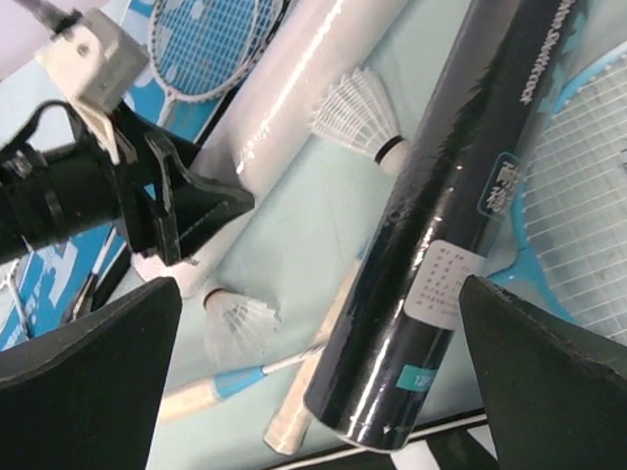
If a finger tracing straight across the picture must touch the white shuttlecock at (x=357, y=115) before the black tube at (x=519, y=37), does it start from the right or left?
left
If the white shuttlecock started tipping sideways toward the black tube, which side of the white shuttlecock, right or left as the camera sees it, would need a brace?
right
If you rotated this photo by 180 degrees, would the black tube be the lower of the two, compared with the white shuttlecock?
yes
